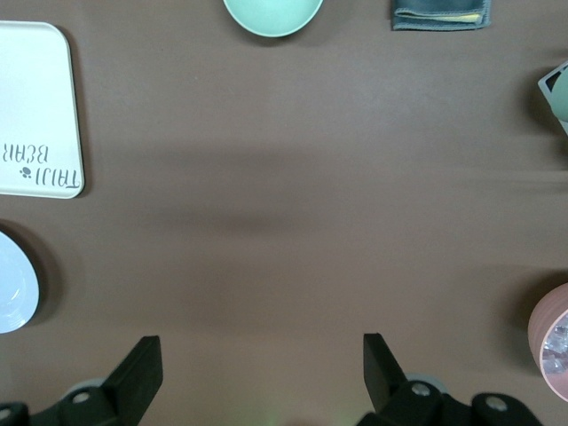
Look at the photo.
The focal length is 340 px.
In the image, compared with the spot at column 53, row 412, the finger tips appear higher.
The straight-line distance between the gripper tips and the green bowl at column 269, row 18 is 45 centimeters.
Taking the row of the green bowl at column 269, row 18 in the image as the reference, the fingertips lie below it.
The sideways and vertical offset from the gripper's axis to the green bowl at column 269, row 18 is 1 centimeter to the left and 29 centimeters up.
